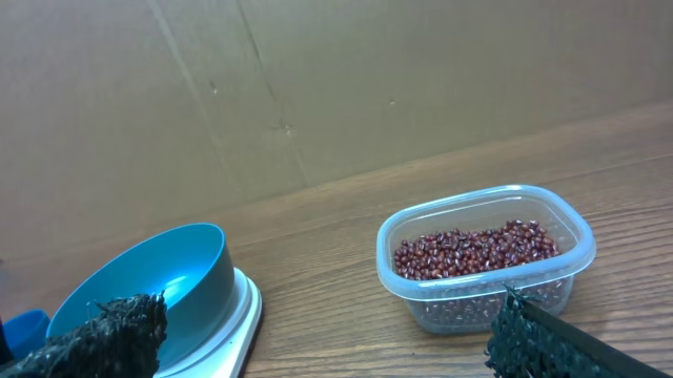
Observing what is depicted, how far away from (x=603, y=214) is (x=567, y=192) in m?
0.054

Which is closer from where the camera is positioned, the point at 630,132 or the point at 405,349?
the point at 405,349

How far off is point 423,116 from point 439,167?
0.093 metres

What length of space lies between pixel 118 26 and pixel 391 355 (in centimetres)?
64.3

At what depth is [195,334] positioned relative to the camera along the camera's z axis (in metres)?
0.296

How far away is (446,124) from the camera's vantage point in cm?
58.2

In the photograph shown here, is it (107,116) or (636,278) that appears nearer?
(636,278)

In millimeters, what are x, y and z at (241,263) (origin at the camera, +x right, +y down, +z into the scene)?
(-133, 109, 489)

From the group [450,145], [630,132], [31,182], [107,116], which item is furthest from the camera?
[31,182]

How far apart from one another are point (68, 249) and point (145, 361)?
0.900 meters

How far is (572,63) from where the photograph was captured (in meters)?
0.521

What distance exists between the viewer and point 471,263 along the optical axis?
0.968 ft

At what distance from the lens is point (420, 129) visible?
0.590 meters

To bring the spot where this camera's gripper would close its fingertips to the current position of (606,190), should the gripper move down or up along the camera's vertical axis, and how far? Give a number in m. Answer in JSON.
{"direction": "up", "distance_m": 0.031}

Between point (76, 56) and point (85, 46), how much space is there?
0.028 m

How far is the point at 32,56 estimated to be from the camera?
603mm

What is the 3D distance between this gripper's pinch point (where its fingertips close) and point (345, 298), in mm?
280

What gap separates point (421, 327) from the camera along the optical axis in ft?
0.989

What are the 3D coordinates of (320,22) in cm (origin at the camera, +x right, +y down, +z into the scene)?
(-2.1, -26.0, 53.4)

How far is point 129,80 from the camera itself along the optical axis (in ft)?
1.981

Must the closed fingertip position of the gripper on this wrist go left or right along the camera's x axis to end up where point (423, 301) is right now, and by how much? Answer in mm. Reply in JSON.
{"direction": "right", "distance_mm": 67}

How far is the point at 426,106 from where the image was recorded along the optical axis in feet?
1.879

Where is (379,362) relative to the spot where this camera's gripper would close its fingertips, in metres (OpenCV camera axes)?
(0.038, 0.111, 0.188)

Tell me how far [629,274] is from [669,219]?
0.296 feet

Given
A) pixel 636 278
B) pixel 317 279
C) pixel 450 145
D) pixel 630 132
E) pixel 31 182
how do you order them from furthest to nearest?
pixel 31 182 > pixel 450 145 > pixel 630 132 > pixel 317 279 > pixel 636 278

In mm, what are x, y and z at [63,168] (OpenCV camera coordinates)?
(-560, -39, 701)

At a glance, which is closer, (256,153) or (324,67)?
(324,67)
